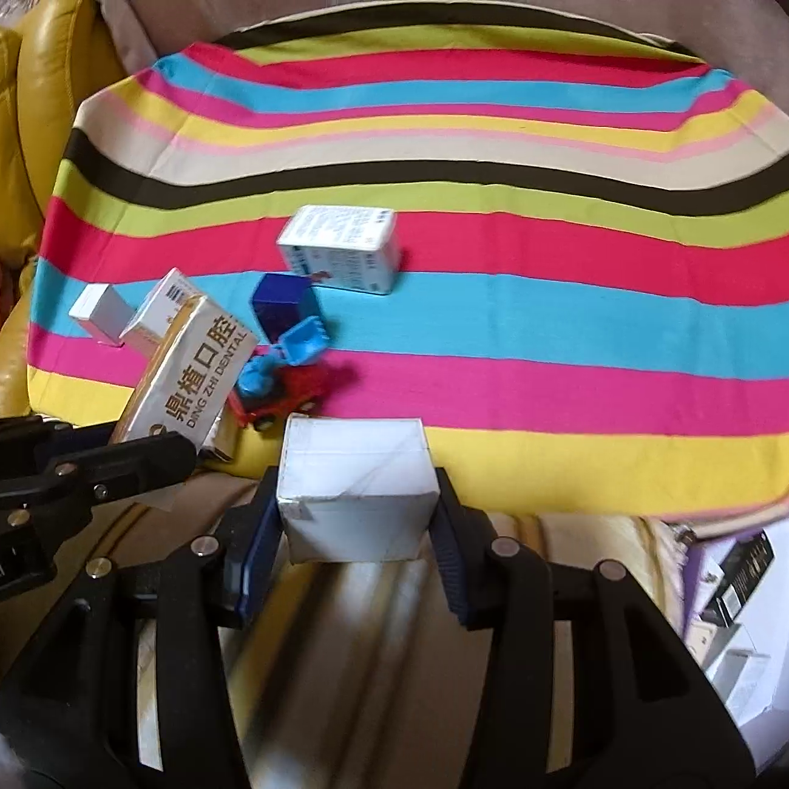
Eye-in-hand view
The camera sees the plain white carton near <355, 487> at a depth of 3.7in.
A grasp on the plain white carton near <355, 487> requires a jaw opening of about 1.7in.
